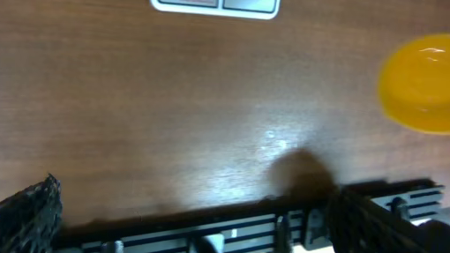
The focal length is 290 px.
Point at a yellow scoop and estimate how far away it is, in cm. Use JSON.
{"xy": [433, 84], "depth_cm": 19.6}
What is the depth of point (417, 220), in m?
0.491
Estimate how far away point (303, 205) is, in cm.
42.0
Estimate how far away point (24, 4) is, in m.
0.275
